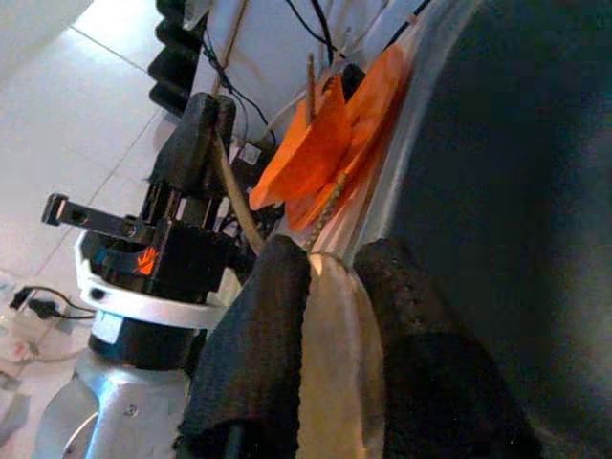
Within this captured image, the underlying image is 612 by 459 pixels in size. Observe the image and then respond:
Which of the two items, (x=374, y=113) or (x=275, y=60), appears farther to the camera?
(x=275, y=60)

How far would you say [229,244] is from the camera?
0.641 feet

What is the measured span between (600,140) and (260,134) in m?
0.57

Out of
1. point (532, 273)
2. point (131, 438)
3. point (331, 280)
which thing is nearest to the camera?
point (331, 280)

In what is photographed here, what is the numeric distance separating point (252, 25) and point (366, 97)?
8.76 inches

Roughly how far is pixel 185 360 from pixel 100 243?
0.275 feet

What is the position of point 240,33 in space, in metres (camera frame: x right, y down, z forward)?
(-0.093, -0.278, 0.561)

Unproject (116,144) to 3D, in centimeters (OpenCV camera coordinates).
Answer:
(-38.3, -16.1, 78.3)

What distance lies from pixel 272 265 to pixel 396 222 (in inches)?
7.61

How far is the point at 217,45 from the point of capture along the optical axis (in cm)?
58.9

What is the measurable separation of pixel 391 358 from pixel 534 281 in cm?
25.3

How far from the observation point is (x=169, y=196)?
196 mm

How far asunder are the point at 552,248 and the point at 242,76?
528 mm

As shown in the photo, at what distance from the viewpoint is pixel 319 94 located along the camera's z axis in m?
0.38

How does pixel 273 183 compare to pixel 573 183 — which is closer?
pixel 573 183

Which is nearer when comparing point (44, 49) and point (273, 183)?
point (273, 183)

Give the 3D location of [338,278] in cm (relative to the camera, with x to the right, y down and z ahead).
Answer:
(0.8, 1.2, 8.7)

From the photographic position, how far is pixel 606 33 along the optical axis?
300 mm

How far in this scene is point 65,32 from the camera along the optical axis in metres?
0.79

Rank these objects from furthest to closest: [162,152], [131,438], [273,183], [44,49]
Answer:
[44,49], [273,183], [162,152], [131,438]

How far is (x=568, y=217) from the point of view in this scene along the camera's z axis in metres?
0.30

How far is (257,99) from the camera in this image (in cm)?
68.3

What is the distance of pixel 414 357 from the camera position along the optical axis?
0.06 m
